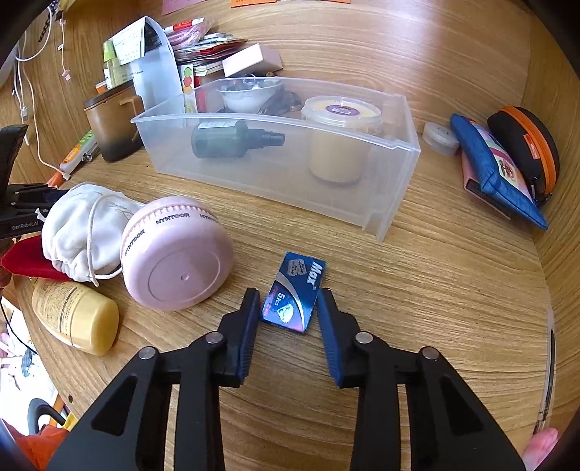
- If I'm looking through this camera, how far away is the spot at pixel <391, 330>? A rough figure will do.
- 5 in.
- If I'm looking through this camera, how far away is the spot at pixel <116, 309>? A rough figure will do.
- 4 in.
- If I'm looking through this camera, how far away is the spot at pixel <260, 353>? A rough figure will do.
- 4 in.
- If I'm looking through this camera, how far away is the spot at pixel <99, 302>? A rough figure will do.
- 4 in.
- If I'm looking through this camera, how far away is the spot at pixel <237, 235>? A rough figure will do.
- 6 in.
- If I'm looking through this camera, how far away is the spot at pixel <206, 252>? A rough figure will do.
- 4 in.
